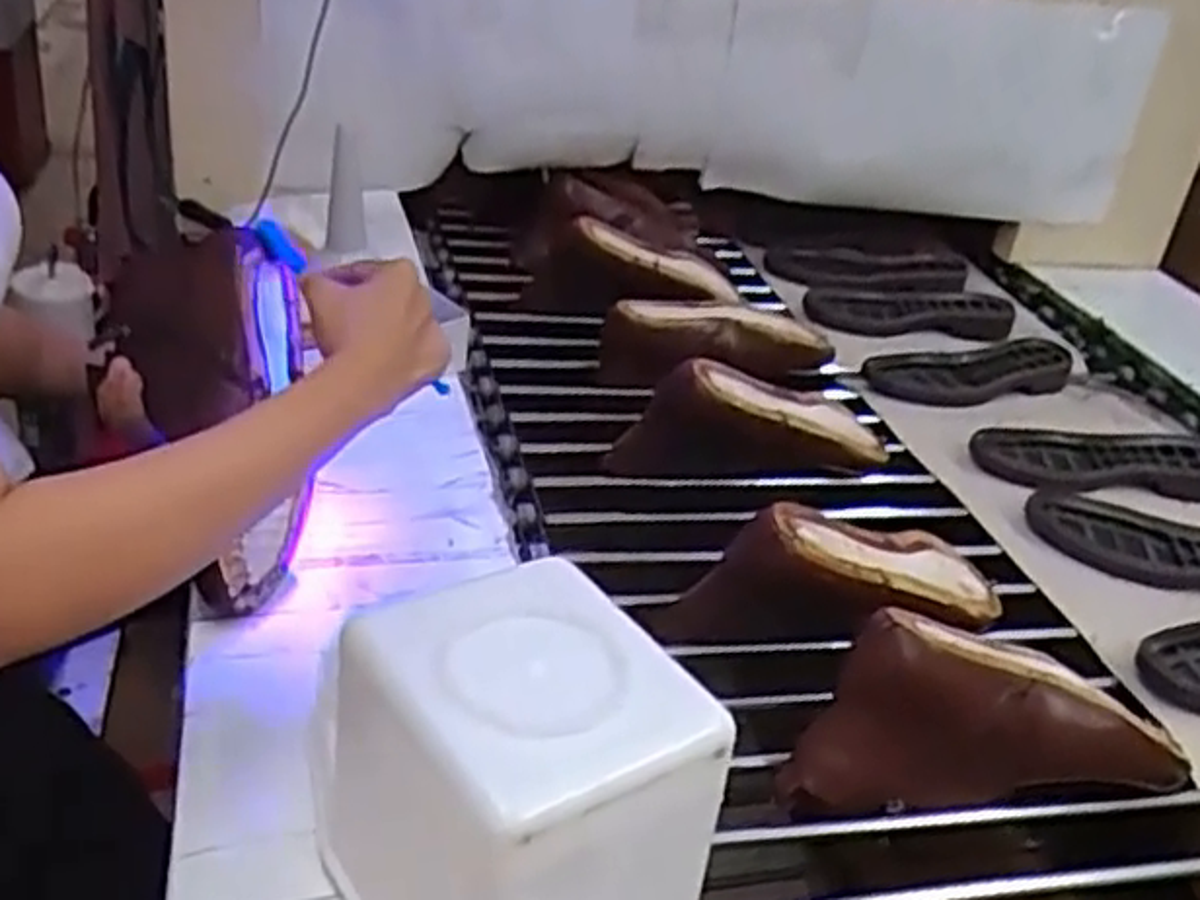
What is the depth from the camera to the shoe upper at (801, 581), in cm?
86.1
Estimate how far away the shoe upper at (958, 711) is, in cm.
75.8
